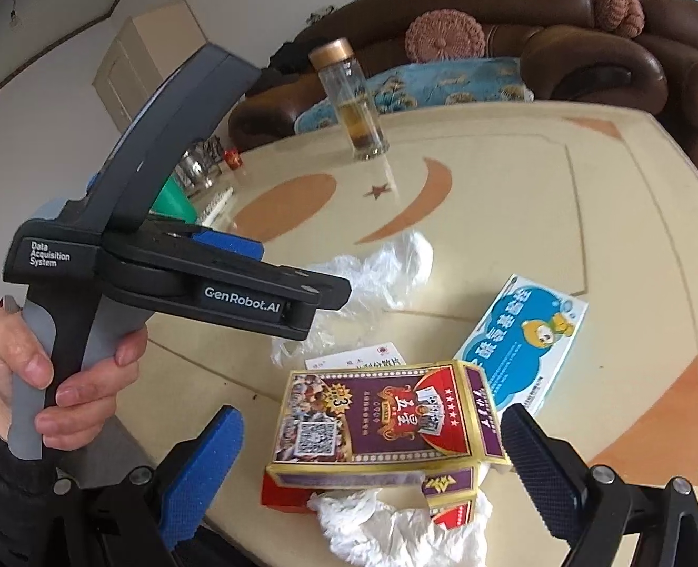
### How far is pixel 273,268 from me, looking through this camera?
Estimated at 5.1 in.

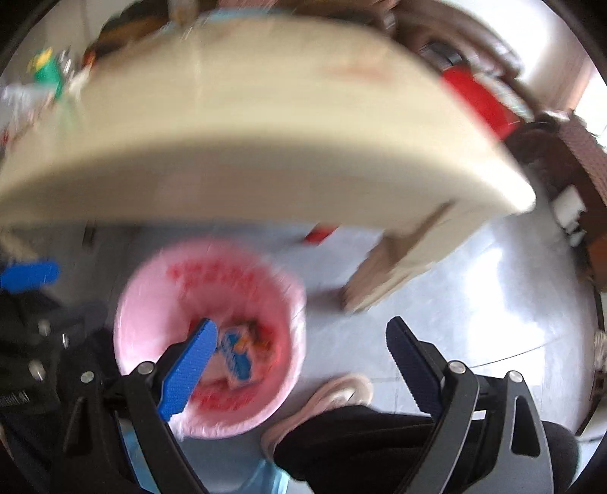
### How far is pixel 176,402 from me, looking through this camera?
Estimated at 2.6 in.

